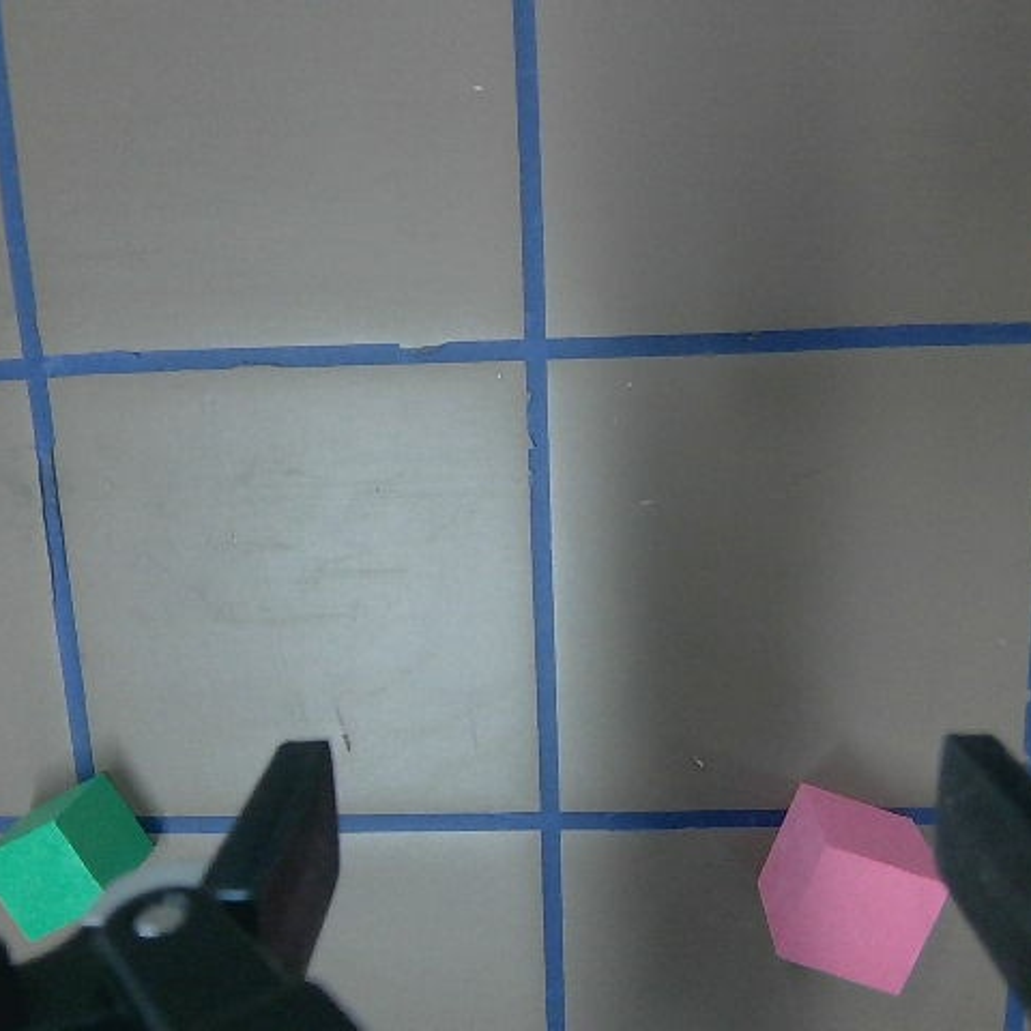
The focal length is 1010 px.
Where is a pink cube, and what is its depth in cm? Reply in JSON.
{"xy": [853, 892], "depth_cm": 44.4}
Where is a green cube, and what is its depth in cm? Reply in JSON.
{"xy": [56, 860], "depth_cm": 46.8}
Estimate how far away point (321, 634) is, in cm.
49.7
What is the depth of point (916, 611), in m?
0.48
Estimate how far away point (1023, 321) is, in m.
0.46
